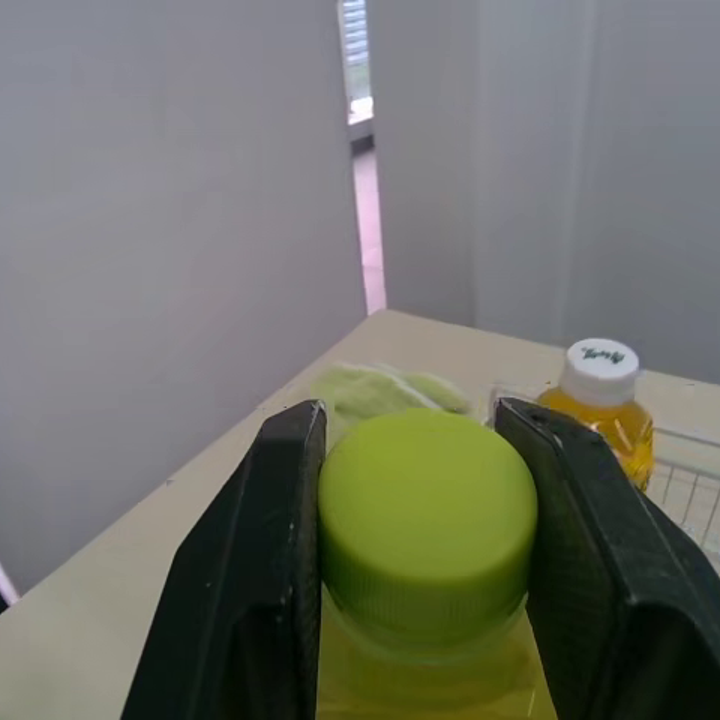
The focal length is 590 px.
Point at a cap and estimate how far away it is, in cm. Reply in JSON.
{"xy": [600, 374], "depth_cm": 24.3}
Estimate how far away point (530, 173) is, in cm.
90.1
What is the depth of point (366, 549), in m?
0.071
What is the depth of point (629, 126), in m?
0.824
